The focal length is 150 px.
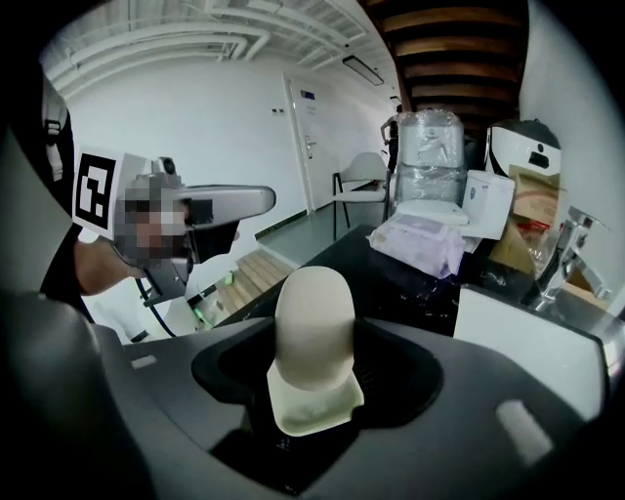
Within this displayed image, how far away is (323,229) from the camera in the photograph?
6.010 feet

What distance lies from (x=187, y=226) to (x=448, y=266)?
338 mm

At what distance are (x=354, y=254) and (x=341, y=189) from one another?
1.276 m

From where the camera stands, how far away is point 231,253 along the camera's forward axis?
65.53 inches

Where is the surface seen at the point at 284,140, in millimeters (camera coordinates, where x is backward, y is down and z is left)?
(-1669, -1411, 386)

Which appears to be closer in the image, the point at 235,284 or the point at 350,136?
the point at 235,284

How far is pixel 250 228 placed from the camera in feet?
5.762

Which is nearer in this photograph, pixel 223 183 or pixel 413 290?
pixel 413 290

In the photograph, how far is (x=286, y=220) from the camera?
6.895 ft

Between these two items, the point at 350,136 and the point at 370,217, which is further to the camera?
the point at 350,136

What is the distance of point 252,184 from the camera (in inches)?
63.18

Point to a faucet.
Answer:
(566, 256)

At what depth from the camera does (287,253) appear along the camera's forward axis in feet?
5.009

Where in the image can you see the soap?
(313, 327)

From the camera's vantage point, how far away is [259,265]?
5.228 feet

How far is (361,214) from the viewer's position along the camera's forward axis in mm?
2053

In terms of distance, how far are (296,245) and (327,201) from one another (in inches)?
49.56

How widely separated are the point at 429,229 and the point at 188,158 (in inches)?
72.58

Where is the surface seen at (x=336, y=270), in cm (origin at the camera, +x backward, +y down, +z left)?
(-28.4, 4.3, -4.3)
